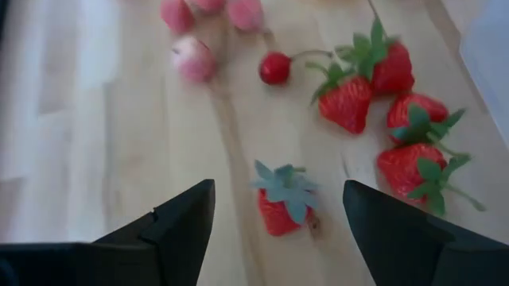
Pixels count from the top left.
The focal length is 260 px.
Along the line the hand is pointing, how far ahead of the fingertips does the small red strawberry at pixel [378, 56] lie?
(A) 4 cm (B) 7 cm

B

Horizontal and vertical move so the jaws point at the small red strawberry at pixel [378, 56]?
(A) left 6 cm, then down 5 cm (B) left 6 cm, then up 5 cm (C) right 6 cm, then down 5 cm (D) right 6 cm, then up 5 cm

D

Along the approach direction, how far must the gripper still advance to reach the cherry at pixel [276, 62]?
(A) 4 cm (B) 9 cm (C) 13 cm (D) 6 cm

B

